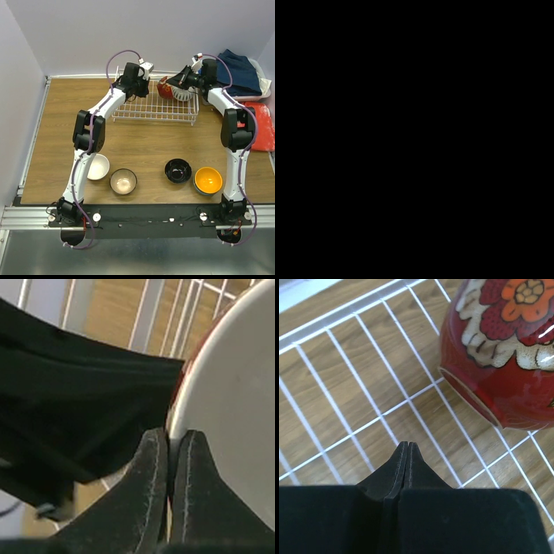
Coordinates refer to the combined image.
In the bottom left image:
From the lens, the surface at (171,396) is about 0.247 m away.
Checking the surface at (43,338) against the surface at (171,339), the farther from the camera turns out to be the surface at (171,339).
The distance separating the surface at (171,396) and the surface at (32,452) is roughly 0.064 m.
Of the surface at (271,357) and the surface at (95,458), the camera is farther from the surface at (95,458).
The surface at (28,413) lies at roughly 0.226 m from the camera.
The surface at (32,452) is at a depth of 0.236 m.
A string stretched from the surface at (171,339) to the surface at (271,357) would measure 0.317 m.
